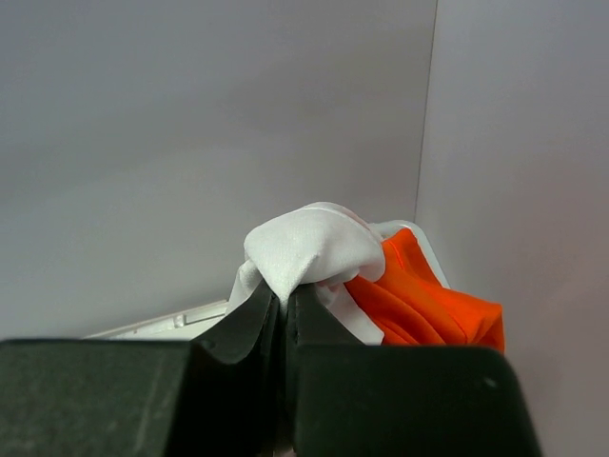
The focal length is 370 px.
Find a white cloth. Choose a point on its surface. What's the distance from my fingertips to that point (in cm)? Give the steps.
Where the fingertips would meet: pixel (288, 275), depth ≈ 14.9 cm
White cloth: pixel (318, 243), depth ≈ 12.8 cm
Forward = object depth - fingertip depth = 12.8 - 14.9 = -2.1 cm
Right of the fingertips ≈ 1.1 cm
Down from the fingertips ≈ -1.3 cm
Total distance = √(forward² + right² + down²) = √((-2.1)² + 1.1² + (-1.3)²) = 2.7 cm
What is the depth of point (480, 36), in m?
0.275
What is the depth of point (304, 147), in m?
0.423
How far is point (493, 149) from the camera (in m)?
0.302
